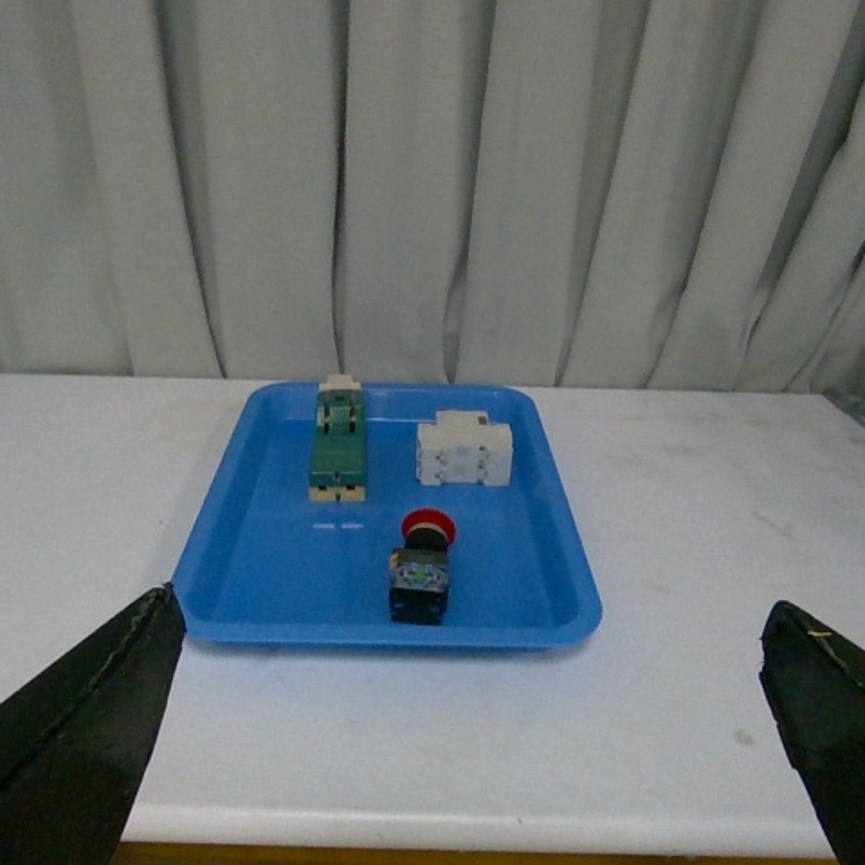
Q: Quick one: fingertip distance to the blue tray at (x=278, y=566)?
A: 415 mm
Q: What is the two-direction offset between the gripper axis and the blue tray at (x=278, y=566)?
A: left: 90 mm and down: 256 mm
